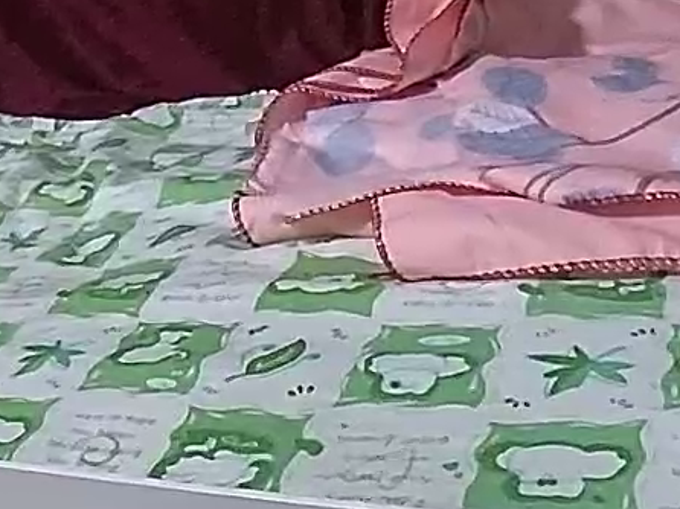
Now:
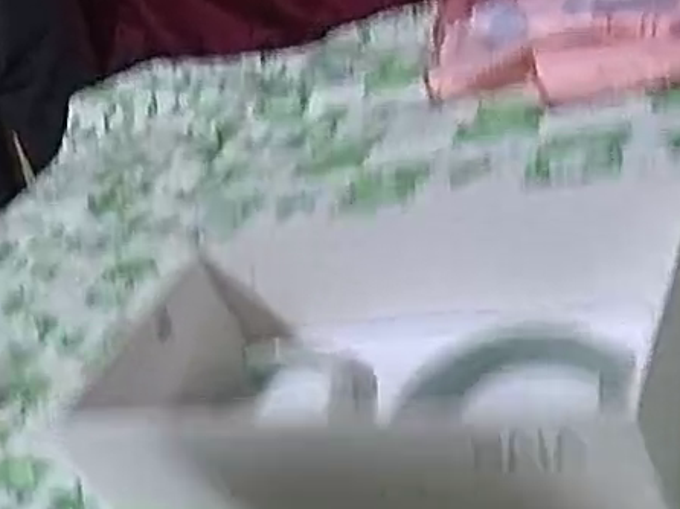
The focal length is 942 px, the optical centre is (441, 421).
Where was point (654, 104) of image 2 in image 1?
[531, 302]
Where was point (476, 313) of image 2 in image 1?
out of view
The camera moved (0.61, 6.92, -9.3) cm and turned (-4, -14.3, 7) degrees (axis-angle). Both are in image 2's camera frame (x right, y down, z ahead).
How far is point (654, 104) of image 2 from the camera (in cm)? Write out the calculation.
In image 1: (531, 302)
Lens distortion: too large to triangulate
Depth by eye ~ 38.3 cm
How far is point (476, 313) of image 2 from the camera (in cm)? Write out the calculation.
In image 1: out of view, so can't triangulate
Depth by eye ~ 30.3 cm
